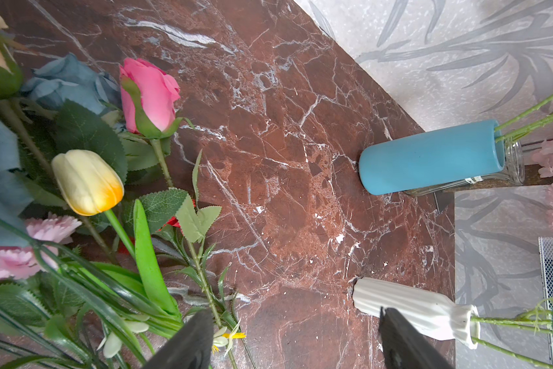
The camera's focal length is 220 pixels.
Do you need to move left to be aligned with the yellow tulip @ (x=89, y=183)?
Yes
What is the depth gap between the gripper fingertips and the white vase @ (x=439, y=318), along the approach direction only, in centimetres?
I'd say 13.5 centimetres.
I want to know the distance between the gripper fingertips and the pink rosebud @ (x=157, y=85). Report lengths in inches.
About 7.8 inches.
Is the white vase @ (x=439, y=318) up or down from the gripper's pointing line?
Move down.
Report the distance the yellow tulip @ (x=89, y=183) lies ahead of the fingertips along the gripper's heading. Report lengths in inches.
3.1 inches more.
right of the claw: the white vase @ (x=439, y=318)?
Yes
